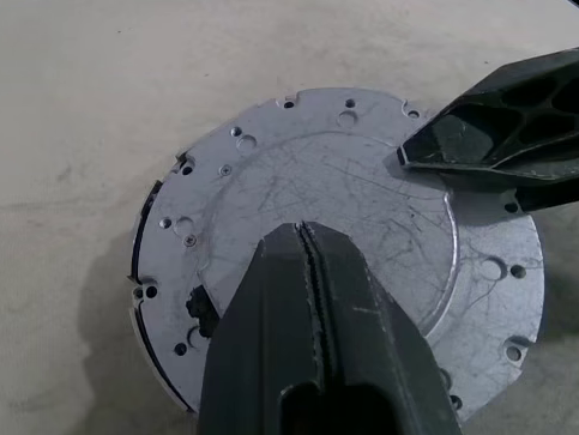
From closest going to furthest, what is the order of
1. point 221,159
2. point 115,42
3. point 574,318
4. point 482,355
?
point 482,355 < point 221,159 < point 574,318 < point 115,42

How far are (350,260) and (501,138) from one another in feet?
0.17

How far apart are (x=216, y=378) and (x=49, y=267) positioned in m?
0.10

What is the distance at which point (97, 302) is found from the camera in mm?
130

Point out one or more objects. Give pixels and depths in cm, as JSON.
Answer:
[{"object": "lid", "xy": [336, 176], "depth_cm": 11.7}]

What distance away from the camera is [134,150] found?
0.552 feet

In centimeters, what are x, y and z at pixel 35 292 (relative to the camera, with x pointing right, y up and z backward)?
(-7.3, -2.2, -13.0)

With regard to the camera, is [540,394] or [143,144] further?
[143,144]

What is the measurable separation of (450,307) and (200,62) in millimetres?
154

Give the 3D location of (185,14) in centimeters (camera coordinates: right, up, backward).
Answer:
(-5.2, 10.1, -22.8)

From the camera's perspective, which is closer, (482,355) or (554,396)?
(482,355)

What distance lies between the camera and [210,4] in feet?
0.78

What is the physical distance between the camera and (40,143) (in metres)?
0.16

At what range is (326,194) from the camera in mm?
114

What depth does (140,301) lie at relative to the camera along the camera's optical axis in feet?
0.37

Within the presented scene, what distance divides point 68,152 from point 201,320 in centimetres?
9.5

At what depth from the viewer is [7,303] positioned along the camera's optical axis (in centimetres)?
12.7

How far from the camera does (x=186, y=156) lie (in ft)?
0.42
